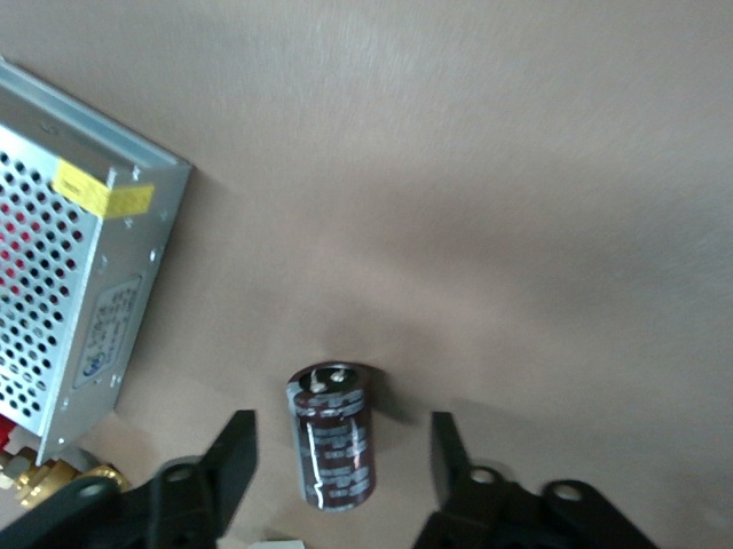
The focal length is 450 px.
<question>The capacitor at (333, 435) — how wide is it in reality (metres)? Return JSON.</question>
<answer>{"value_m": 0.028}</answer>
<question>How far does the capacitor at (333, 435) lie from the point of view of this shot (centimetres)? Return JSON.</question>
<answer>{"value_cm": 14.8}</answer>
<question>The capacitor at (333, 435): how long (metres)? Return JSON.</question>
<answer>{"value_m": 0.053}</answer>
